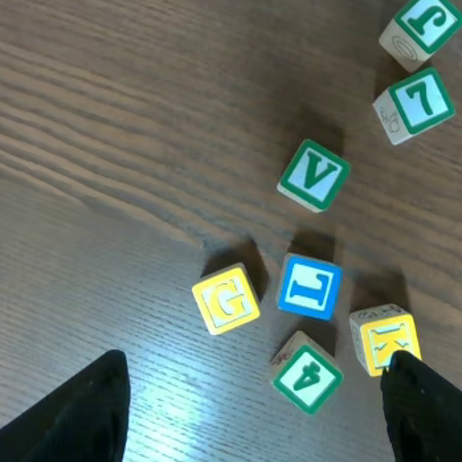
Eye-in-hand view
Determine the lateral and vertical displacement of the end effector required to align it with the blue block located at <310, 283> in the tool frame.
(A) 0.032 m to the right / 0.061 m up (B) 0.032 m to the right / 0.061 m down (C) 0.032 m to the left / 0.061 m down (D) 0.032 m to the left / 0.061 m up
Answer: B
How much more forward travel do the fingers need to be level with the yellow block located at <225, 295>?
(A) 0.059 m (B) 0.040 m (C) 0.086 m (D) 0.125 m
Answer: D
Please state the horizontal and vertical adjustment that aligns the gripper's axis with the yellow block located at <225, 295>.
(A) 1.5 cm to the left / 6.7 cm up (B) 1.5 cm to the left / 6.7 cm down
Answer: B
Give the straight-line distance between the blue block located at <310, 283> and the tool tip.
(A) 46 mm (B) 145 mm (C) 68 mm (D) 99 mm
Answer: B
